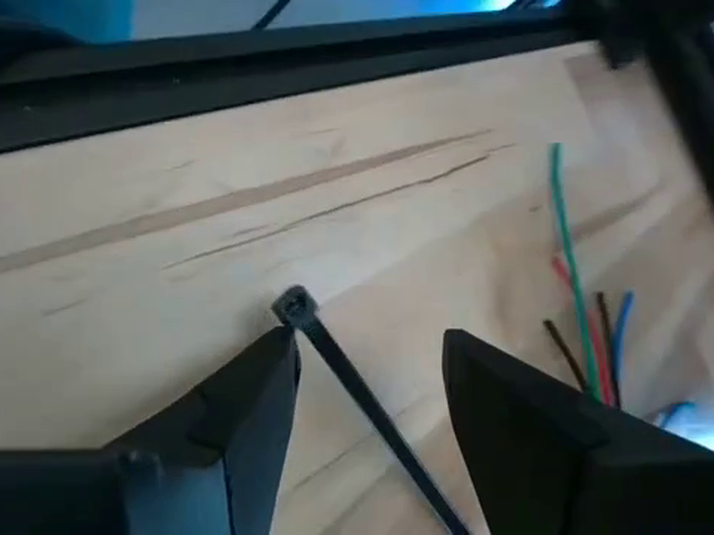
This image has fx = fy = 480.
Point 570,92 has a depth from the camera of 20.6 cm.
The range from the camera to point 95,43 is 9.1 cm.
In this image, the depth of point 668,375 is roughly 19.5 cm.
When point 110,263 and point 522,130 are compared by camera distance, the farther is point 522,130.
